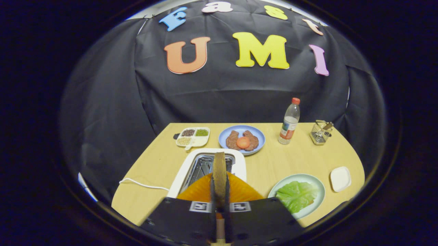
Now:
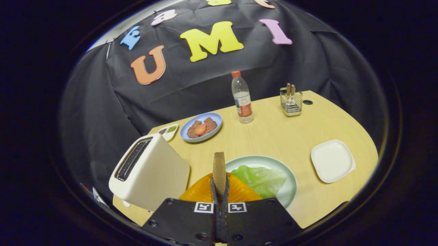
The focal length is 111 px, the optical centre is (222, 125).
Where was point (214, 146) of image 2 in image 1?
[258, 161]
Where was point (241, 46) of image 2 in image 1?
[287, 66]
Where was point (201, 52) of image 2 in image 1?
[249, 59]
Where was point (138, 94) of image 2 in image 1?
[163, 81]
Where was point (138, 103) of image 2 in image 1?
[159, 92]
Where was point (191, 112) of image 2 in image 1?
[219, 117]
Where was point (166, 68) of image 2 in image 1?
[206, 63]
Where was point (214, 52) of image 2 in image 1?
[261, 63]
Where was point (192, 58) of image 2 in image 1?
[238, 63]
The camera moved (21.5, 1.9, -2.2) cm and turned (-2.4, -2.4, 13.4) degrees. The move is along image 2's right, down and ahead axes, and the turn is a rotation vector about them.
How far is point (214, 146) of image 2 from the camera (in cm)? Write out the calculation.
Same point in image 1: (258, 161)
Lens distortion: too large to triangulate
Estimated depth ≈ 39.4 cm
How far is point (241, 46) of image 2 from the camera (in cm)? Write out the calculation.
Same point in image 1: (287, 66)
Lens distortion: too large to triangulate
Estimated depth ≈ 51.3 cm
